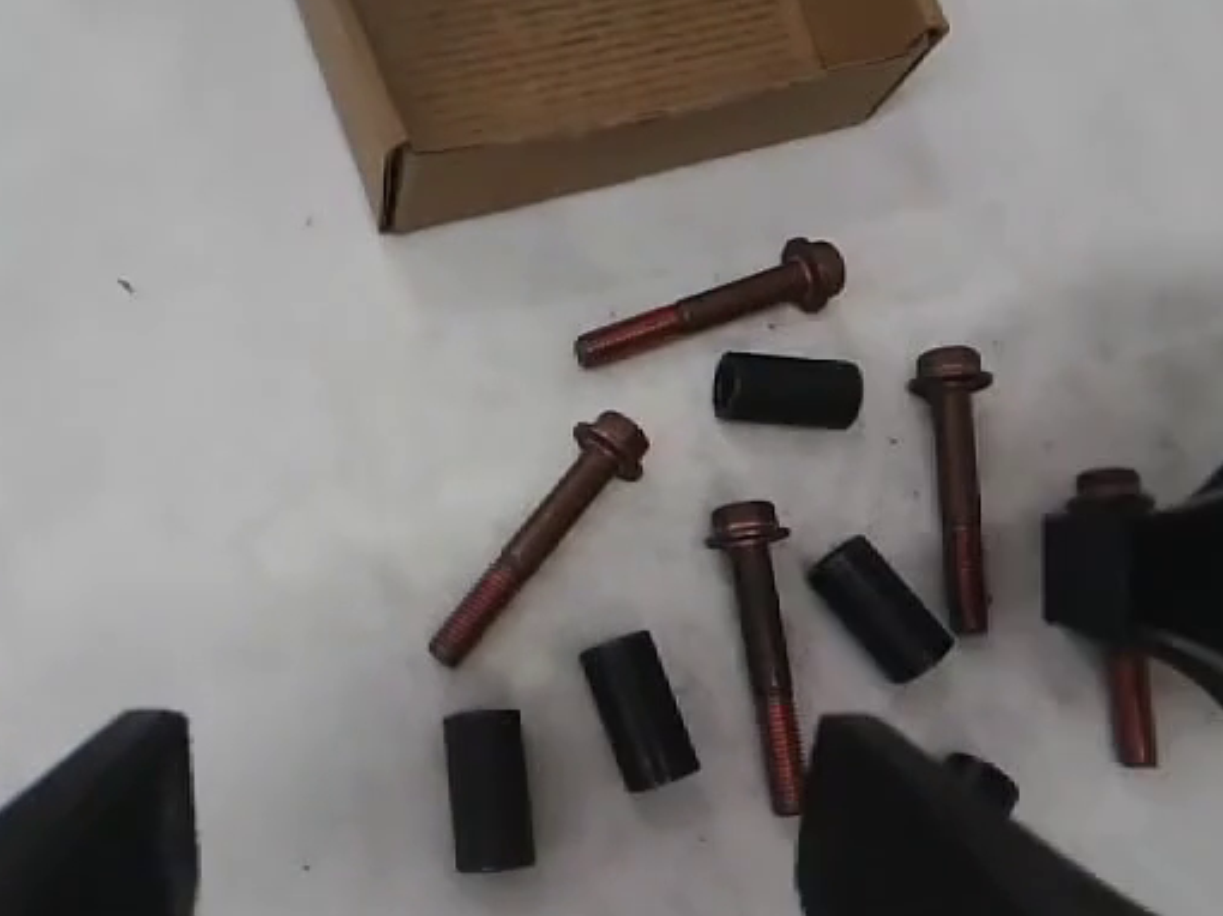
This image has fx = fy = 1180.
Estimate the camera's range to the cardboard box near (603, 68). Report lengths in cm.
32.8 cm.
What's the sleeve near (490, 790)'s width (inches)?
0.7 in.
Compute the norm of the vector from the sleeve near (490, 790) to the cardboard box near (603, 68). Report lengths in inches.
7.8 in.
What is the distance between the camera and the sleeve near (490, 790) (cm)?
25.6 cm.
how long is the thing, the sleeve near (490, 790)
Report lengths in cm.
3.4 cm.
